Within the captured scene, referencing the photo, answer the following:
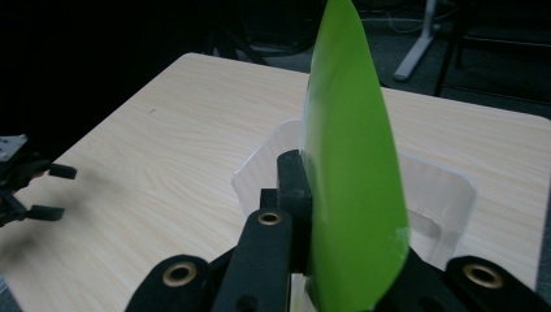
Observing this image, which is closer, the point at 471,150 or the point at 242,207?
the point at 242,207

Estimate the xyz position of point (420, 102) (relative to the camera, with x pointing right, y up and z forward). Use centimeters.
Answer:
(24.5, 9.0, 47.4)

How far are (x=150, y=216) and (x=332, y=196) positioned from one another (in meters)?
0.451

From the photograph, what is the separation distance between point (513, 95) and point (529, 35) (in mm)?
450

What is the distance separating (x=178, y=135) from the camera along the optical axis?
1.862ft

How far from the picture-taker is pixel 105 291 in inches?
15.32

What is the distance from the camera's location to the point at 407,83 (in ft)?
4.739

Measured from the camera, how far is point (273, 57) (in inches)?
76.45

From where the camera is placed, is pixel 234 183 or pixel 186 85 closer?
pixel 234 183

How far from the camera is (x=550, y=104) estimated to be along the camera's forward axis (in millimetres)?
1137

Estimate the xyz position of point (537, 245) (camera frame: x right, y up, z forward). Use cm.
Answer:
(28.5, -9.7, 30.5)

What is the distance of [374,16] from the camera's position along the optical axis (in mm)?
1942

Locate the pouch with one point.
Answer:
[351, 161]

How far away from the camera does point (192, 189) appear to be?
469 millimetres

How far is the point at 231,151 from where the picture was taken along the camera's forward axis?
0.504 metres

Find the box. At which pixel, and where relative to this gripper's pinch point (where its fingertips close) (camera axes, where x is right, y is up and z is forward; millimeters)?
[441, 195], offset (174, -37, 197)

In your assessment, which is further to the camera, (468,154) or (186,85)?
(186,85)

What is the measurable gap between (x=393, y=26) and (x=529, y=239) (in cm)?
183.2

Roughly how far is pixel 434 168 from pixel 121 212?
47.0 centimetres
